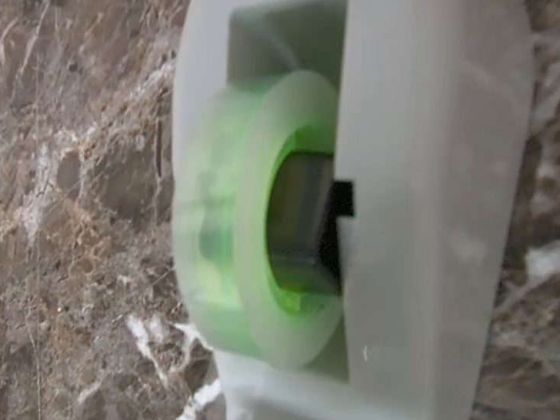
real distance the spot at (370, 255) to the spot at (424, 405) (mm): 31
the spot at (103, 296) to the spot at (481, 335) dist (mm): 131
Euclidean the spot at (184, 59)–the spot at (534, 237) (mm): 80
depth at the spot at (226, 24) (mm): 97
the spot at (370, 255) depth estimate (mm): 90
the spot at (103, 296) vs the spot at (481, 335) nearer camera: spot at (481, 335)
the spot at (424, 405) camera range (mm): 100
